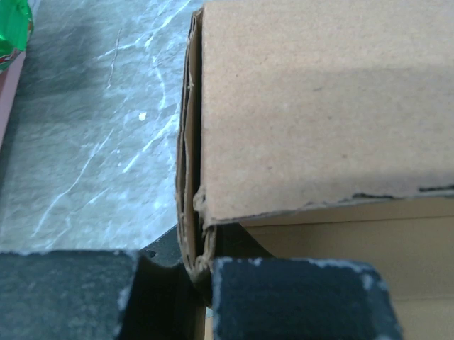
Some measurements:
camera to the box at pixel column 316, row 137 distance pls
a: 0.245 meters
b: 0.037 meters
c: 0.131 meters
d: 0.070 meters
d
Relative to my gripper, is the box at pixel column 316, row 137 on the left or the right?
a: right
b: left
a
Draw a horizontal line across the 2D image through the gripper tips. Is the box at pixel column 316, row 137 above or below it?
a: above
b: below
a
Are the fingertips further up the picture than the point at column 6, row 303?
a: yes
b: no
a
